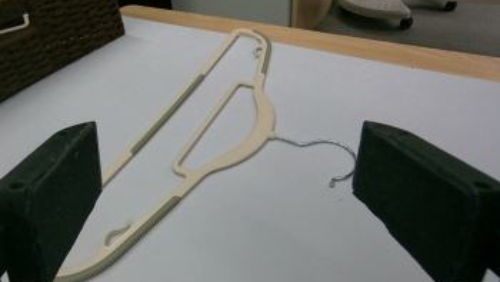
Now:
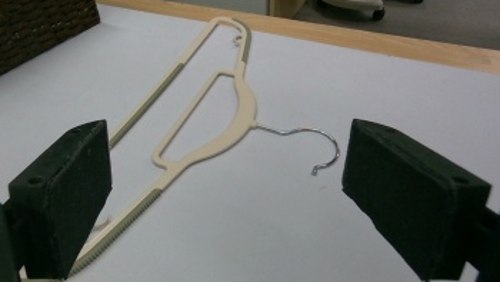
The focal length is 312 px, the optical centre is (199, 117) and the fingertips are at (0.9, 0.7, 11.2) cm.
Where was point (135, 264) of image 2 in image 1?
[153, 268]
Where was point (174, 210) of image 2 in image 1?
[192, 218]
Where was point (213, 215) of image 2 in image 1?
[230, 224]
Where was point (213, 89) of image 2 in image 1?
[232, 100]
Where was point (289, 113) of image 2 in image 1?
[308, 125]
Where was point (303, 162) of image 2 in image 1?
[321, 174]
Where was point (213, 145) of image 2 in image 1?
[231, 155]
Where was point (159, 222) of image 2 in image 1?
[177, 229]
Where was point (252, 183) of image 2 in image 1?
[269, 194]
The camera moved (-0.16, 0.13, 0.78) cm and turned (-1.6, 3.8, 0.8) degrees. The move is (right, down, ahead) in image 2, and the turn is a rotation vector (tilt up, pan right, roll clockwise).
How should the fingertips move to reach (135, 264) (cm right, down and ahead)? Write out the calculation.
In image 1: (153, 268)
Lens distortion: small
Without the rotation = (153, 268) rotated by (1.6, -3.8, -0.8) degrees = (134, 260)
Parallax in y = 260 - 264 = -4 px, too small to triangulate
Depth by eye ≈ 21.1 cm
Right of the camera = (x - centre x) × depth / focal length = (135 - 199) × 21.1 / 312 = -4.3 cm
Down from the camera = (y - centre y) × depth / focal length = (264 - 117) × 21.1 / 312 = 9.9 cm
From the fingertips = (right, down, depth) - fingertips = (-4.3, 9.9, 21.1) - (0.9, 0.7, 11.2) = (-5.2, 9.2, 9.9) cm
Is that point where the fingertips would close? no
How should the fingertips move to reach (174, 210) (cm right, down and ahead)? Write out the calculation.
In image 1: (192, 218)
Lens distortion: small
Without the rotation = (192, 218) rotated by (1.6, -3.8, -0.8) degrees = (173, 209)
Parallax in x = 173 - 174 = -1 px, too small to triangulate
Depth by eye ≈ 24.0 cm
Right of the camera = (x - centre x) × depth / focal length = (174 - 199) × 24.0 / 312 = -1.9 cm
Down from the camera = (y - centre y) × depth / focal length = (210 - 117) × 24.0 / 312 = 7.2 cm
From the fingertips = (right, down, depth) - fingertips = (-1.9, 7.2, 24.0) - (0.9, 0.7, 11.2) = (-2.8, 6.5, 12.8) cm
Is that point where the fingertips would close? no
